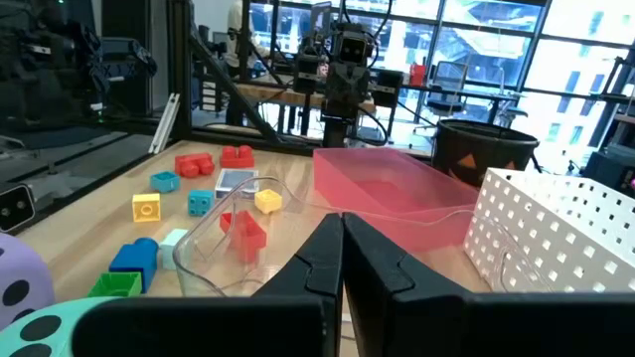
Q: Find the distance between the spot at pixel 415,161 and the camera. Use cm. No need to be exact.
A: about 62 centimetres
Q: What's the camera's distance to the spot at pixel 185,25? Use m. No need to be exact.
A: about 0.70 metres
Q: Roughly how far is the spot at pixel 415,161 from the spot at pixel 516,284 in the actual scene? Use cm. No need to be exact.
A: about 32 centimetres
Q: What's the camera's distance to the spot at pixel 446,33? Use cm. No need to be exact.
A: about 367 centimetres
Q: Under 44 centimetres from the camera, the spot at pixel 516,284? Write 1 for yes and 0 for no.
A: 1
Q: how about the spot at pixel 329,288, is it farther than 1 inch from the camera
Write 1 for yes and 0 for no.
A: 1
